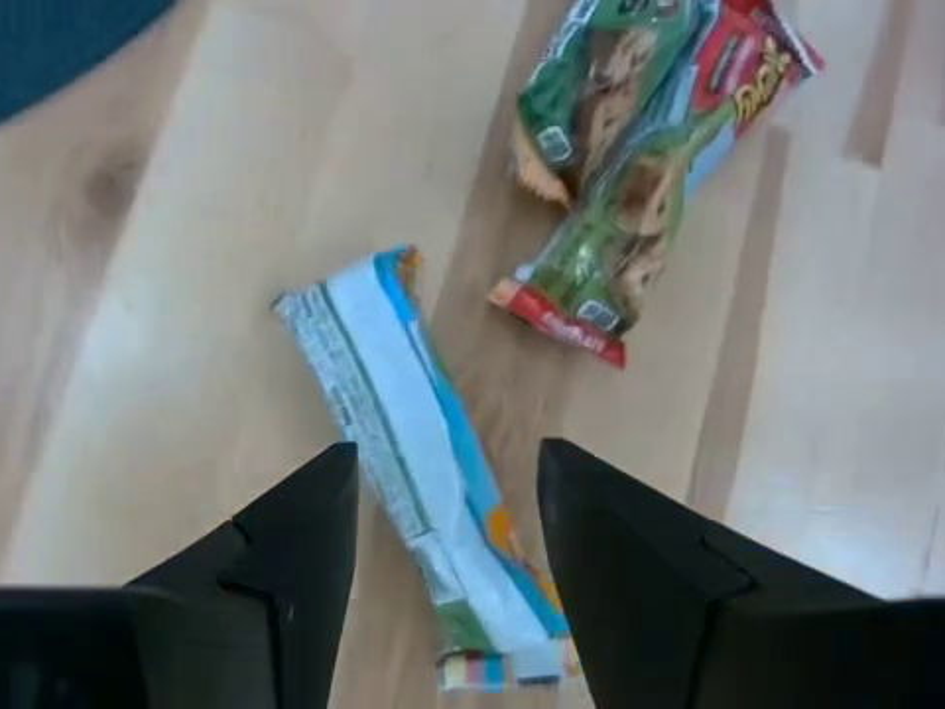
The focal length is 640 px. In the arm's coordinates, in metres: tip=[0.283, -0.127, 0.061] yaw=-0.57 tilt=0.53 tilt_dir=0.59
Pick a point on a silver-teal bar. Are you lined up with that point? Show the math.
Silver-teal bar: pixel (420, 457)
Going straight down, the gripper lands at: (390, 464)
Error right in the picture: about 0.008 m
Error up in the picture: about 0.001 m
Picture right, in the arm's axes = (cos(yaw), sin(yaw)) = (cos(-0.57), sin(-0.57)) = (0.842, -0.540)
Picture up, in the arm's axes = (-sin(yaw), cos(yaw)) = (0.540, 0.842)
Move = error right * picture right + error up * picture up = 0.008 * (0.842, -0.540) + 0.001 * (0.540, 0.842) = (0.007, -0.003) m
Target = tip + move = (0.283, -0.127) + (0.007, -0.003) = (0.290, -0.130) m
Length of the move = sqrt(0.007^2 + (-0.003)^2) = 0.008 m
Lined up (within 0.02 m)? 0.008 < 0.02, so yes
